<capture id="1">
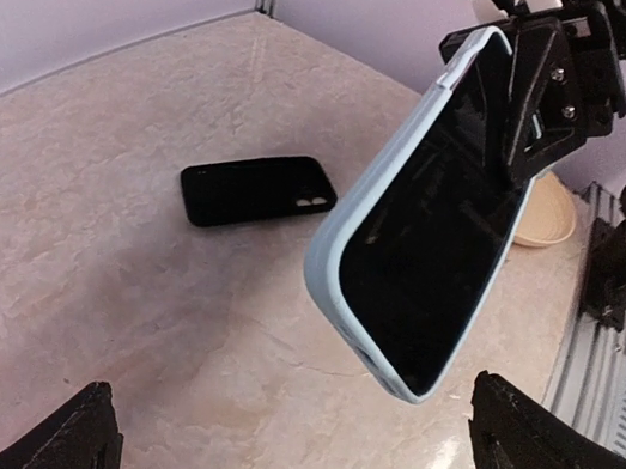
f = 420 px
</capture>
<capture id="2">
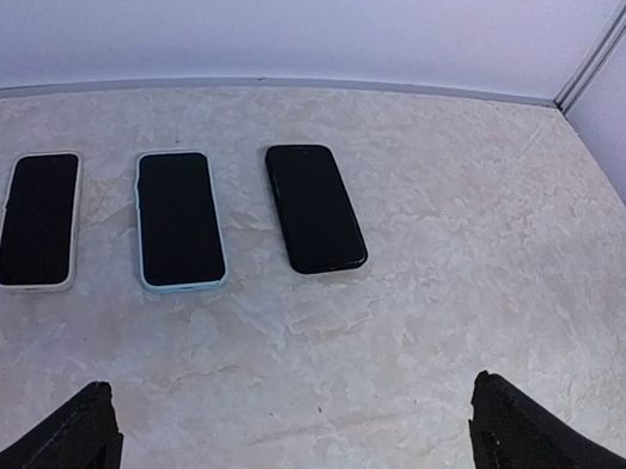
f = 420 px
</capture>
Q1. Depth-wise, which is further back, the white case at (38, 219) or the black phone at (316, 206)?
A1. The black phone

